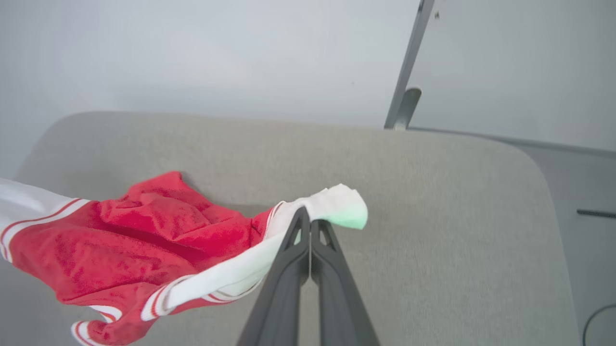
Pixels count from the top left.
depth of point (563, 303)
Roughly 12.1 in
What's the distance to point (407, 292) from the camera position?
Roughly 12.4 in
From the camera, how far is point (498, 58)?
Roughly 21.7 in
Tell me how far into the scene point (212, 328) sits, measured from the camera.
Roughly 12.3 in
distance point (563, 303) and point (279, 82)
Roughly 26.0 in
